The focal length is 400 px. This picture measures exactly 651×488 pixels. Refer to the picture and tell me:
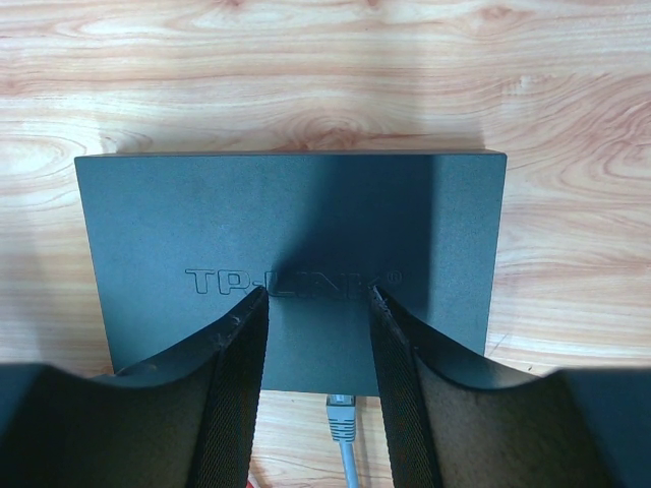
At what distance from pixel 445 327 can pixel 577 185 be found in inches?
3.04

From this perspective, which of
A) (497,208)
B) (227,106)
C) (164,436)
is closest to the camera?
(164,436)

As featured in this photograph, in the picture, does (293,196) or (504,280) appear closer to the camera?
(293,196)

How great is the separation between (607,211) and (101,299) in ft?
0.691

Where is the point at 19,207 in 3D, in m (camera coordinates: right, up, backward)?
(-0.144, 0.016, -0.186)

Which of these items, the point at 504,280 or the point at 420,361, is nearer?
the point at 420,361

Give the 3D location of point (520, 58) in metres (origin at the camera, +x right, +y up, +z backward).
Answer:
(0.074, 0.068, -0.144)

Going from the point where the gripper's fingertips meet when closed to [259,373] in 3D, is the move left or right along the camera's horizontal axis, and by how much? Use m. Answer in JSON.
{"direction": "left", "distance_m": 0.018}

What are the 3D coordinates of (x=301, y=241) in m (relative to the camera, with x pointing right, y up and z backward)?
(-0.007, 0.000, -0.147)

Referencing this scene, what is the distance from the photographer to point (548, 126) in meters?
0.149

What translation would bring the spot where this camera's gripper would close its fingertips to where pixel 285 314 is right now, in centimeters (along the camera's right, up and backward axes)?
(-1.3, -0.8, -0.8)

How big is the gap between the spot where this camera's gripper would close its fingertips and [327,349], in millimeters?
25

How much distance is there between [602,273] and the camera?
6.40 inches

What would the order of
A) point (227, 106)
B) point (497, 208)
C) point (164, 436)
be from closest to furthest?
point (164, 436) < point (497, 208) < point (227, 106)

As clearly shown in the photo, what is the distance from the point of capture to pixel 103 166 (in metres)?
0.148

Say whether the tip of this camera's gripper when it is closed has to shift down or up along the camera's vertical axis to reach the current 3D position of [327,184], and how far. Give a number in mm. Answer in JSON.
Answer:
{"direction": "up", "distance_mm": 41}

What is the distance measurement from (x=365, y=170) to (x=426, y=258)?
0.128 ft

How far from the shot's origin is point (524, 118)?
14.9 cm

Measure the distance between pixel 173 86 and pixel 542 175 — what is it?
15.3cm

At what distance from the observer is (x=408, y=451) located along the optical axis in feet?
0.271

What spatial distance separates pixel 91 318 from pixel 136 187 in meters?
0.091

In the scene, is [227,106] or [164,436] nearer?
[164,436]

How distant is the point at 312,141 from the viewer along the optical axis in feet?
0.530

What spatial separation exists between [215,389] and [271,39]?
0.133 metres

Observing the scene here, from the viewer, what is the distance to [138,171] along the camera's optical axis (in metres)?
0.147

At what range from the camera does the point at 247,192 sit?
144 mm

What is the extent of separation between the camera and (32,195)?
184 millimetres
